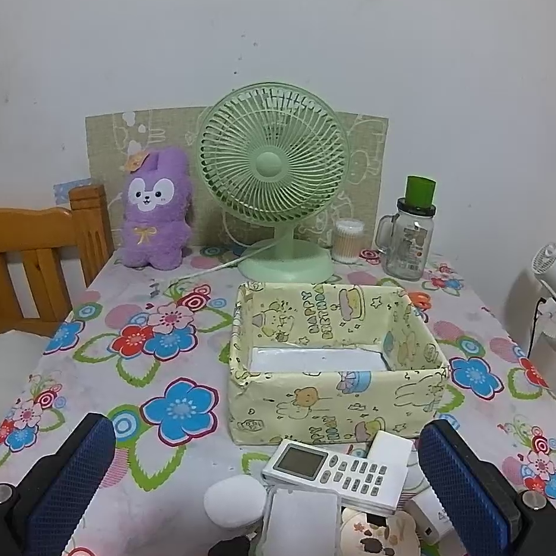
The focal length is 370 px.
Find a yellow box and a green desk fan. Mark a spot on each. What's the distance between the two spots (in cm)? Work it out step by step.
Yellow box: at (318, 407), depth ≈ 30.2 cm
Green desk fan: at (272, 147), depth ≈ 44.2 cm
Offset in the image plane ≈ 29.7 cm
Depth offset = 44.2 - 30.2 = 14.0 cm
Total distance = √(offset in the image plane² + depth offset²) = √(29.7² + 14.0²) = 32.8 cm
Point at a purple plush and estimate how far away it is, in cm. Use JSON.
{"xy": [156, 195], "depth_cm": 60.2}
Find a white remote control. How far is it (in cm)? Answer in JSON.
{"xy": [367, 485], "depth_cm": 26.4}
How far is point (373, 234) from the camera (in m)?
0.744
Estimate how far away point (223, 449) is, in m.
0.336
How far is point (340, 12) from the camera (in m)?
0.494
